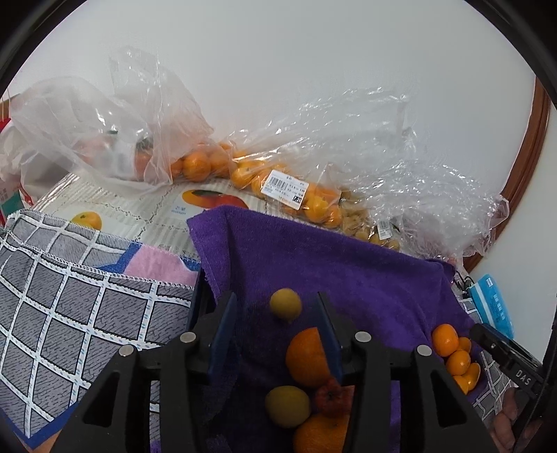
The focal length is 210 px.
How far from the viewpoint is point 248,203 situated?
270 millimetres

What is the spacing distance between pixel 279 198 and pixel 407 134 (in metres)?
0.277

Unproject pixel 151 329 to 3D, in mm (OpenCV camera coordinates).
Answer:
(-81, 57, 116)

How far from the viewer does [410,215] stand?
0.268 meters

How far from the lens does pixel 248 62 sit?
237 millimetres

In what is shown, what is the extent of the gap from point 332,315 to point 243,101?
325 mm

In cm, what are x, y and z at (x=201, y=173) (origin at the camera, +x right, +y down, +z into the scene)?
(-9.7, -9.2, 26.3)

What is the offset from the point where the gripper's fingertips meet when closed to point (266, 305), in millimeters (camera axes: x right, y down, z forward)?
(-6, 15, 32)

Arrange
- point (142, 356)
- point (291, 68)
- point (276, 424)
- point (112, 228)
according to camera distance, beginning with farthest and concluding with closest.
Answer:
point (291, 68), point (112, 228), point (276, 424), point (142, 356)

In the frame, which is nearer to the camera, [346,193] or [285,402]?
[285,402]

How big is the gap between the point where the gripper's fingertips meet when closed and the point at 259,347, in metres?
0.039

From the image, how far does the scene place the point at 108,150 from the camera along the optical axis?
0.171 meters

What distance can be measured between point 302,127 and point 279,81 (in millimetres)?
98

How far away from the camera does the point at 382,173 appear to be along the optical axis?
28.5 centimetres

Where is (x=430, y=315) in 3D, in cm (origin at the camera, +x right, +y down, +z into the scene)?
(19.8, 9.2, 20.7)

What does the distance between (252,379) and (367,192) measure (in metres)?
0.283

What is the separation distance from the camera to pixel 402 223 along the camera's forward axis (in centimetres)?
27.5

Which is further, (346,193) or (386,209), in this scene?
(346,193)

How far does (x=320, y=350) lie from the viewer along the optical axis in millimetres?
111

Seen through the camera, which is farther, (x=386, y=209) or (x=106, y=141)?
(x=386, y=209)

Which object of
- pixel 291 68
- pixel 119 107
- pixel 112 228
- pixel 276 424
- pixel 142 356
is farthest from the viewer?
pixel 291 68

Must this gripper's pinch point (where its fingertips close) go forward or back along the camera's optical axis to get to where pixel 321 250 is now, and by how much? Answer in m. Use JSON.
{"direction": "forward", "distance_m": 0.081}

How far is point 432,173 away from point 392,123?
96mm

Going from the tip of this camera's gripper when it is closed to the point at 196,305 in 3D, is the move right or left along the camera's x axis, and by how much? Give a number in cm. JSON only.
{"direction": "left", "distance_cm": 4.5}

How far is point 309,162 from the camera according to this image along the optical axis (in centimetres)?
27.6

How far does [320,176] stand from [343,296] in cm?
16.9

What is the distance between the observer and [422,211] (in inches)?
10.27
